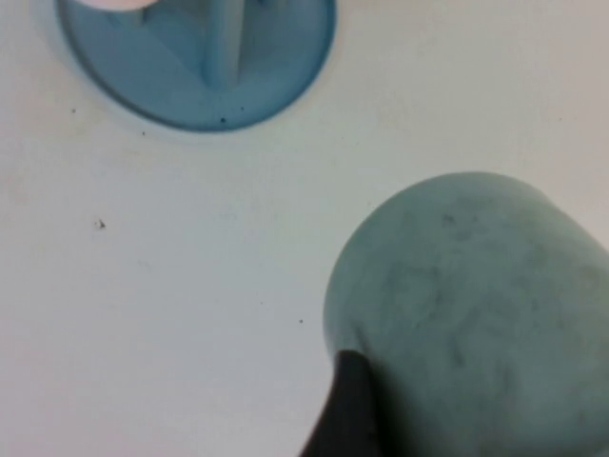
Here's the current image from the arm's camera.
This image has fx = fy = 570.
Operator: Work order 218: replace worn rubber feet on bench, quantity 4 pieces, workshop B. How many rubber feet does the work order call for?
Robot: 4 pieces
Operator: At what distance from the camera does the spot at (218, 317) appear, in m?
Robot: 0.37 m
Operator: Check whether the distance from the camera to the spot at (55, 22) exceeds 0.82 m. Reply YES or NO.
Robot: NO
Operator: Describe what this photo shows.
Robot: A pale surface is seen up close, with a blurry grey-green object at the lower right and a dark shape at the bottom edge. At the top is part of a round blue base with a post on it, next to something pale pink.
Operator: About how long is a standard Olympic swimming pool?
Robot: An Olympic swimming pool is 50 metres long.
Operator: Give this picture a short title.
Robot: Blue base and grey-green object
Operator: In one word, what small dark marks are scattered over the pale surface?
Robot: Specks
